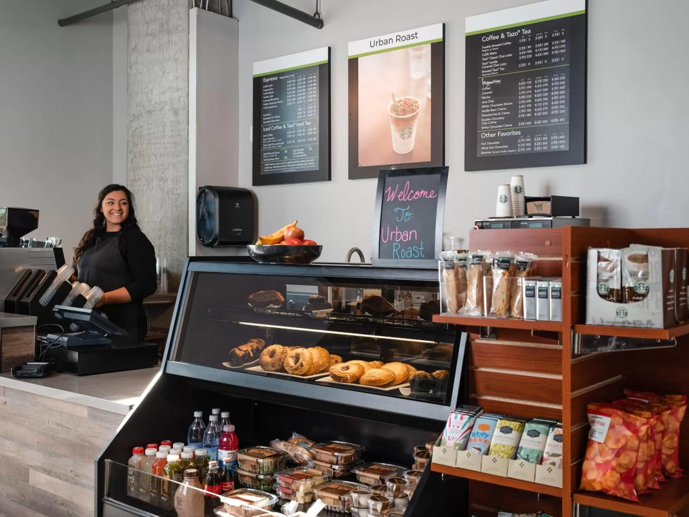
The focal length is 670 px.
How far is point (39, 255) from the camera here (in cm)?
391

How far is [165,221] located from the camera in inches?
221

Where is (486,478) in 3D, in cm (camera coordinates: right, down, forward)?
(36, 56, 170)

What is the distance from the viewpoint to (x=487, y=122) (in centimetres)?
427

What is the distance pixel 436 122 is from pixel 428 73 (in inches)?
13.3

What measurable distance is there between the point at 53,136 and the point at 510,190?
4297 mm

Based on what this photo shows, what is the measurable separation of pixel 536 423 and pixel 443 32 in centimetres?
331

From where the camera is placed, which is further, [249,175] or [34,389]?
[249,175]

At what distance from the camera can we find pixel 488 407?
196cm

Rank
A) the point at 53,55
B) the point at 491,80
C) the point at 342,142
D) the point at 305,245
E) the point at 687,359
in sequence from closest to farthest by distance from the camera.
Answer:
1. the point at 687,359
2. the point at 305,245
3. the point at 491,80
4. the point at 342,142
5. the point at 53,55

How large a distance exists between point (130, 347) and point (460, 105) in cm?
260

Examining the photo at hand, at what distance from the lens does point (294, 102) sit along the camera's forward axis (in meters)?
5.25

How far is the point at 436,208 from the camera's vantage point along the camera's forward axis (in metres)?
2.26

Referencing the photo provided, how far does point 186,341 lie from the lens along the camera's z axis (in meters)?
2.61

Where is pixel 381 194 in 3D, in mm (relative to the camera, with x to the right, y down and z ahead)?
(132, -232, 2416)

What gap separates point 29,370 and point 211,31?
338 centimetres

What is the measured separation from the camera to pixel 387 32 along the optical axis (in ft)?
15.6

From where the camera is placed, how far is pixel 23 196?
592 centimetres

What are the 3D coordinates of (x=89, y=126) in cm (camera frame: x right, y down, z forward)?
(-245, -126, 638)

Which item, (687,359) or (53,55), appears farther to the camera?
(53,55)

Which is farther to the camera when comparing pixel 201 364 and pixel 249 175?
pixel 249 175

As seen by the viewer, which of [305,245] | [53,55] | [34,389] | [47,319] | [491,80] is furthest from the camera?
[53,55]

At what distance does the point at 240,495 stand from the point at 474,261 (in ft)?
3.58
